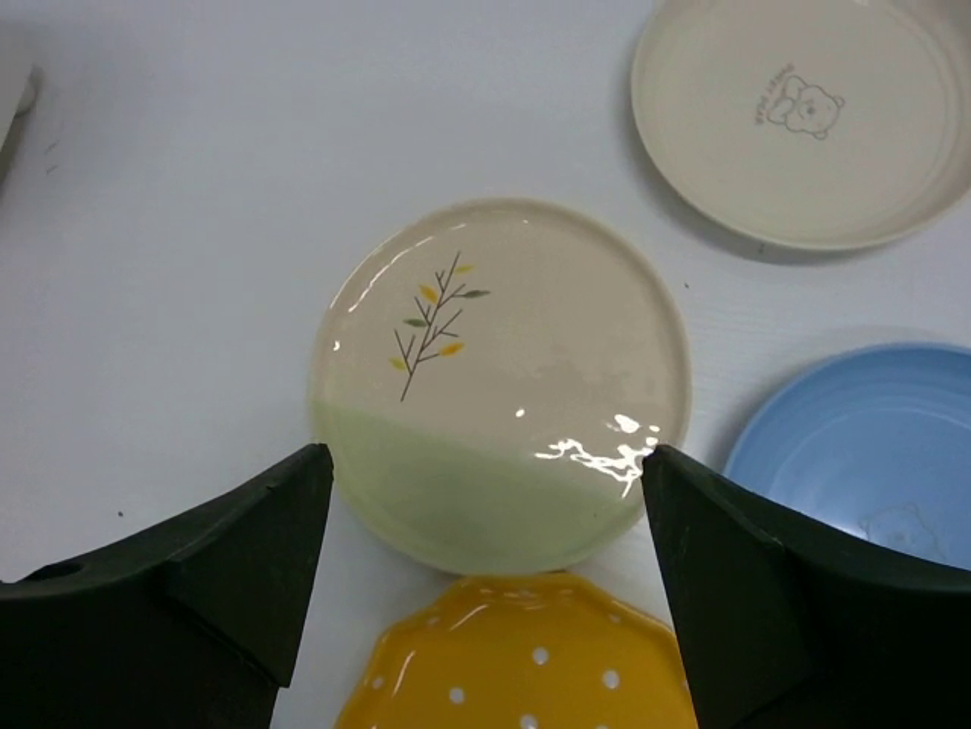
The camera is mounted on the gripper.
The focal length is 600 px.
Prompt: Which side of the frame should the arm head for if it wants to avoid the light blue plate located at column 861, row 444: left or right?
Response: Left.

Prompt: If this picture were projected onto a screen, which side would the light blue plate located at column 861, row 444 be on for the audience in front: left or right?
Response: Right.

